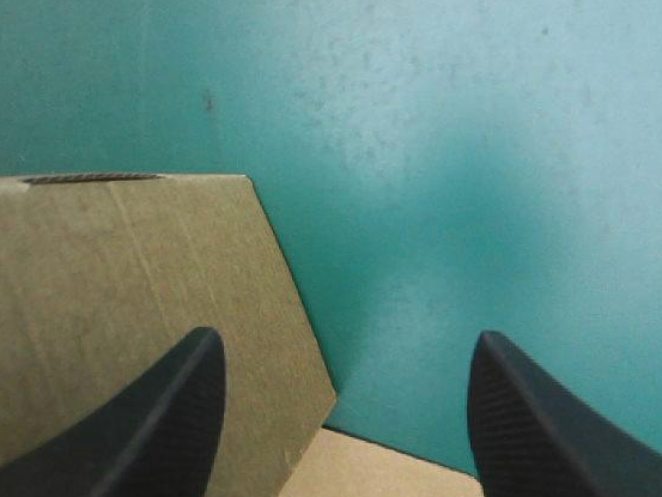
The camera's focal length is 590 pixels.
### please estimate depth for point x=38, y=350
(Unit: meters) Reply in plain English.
In this image, the depth of point x=38, y=350 is roughly 0.12 m.

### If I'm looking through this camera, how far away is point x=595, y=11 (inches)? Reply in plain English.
Looking through the camera, point x=595, y=11 is about 8 in away.

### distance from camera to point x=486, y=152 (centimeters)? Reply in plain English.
Relative to the camera, point x=486, y=152 sits at a depth of 22 cm.

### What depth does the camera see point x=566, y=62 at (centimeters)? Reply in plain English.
Point x=566, y=62 lies at roughly 21 cm from the camera.

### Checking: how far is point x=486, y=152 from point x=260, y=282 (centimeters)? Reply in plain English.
The 3D distance between point x=486, y=152 and point x=260, y=282 comes to 10 cm.

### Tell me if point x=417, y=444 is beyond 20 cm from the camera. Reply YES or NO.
YES

